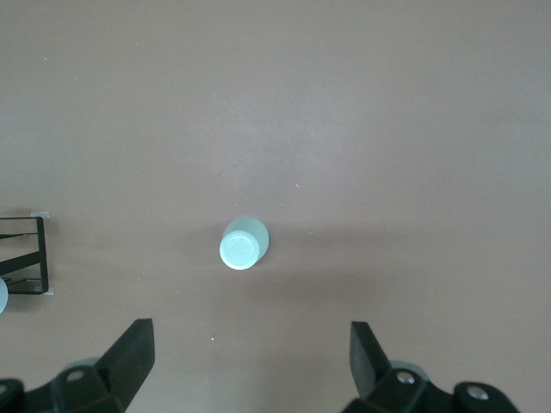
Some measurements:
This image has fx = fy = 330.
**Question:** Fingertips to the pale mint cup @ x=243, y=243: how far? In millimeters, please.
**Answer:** 304 millimetres

